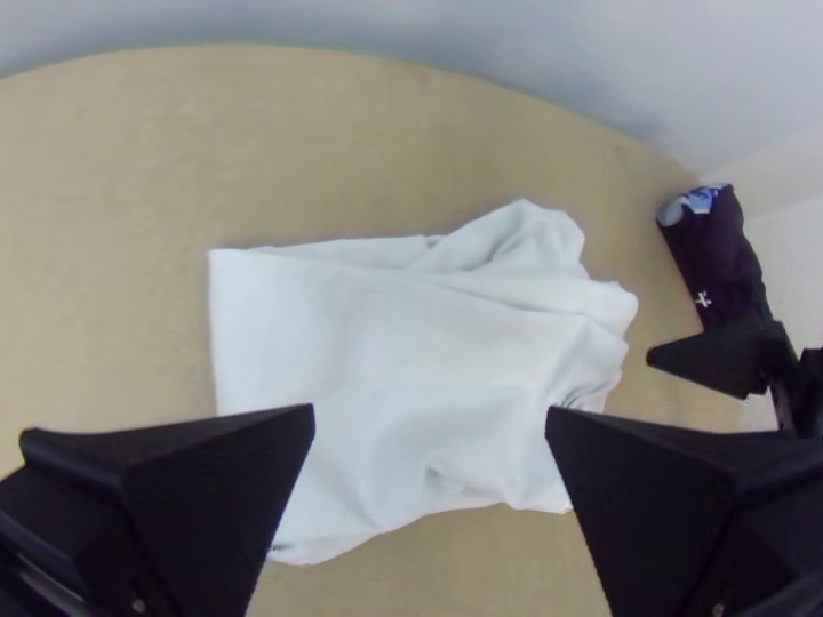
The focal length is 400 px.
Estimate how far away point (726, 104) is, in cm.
47.3
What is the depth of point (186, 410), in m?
0.21
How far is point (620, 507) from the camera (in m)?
0.07
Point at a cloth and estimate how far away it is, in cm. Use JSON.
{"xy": [365, 365], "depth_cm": 23.3}
